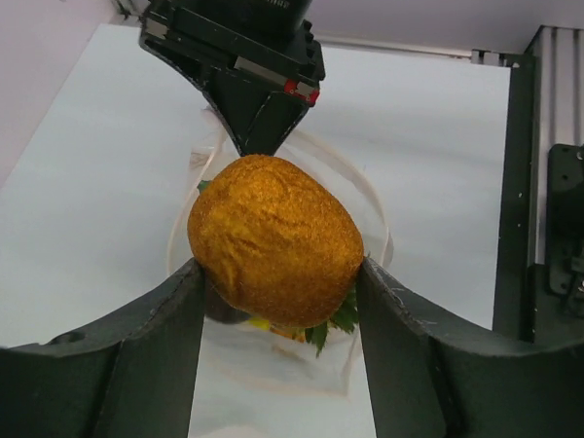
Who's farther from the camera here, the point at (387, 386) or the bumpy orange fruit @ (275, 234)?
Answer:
the bumpy orange fruit @ (275, 234)
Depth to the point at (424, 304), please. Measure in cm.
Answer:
9.7 centimetres
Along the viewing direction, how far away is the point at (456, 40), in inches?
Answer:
24.4 inches
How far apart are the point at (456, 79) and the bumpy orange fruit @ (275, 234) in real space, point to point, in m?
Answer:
0.542 metres
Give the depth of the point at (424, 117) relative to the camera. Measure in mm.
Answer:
534 millimetres
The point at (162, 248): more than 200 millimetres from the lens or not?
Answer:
yes
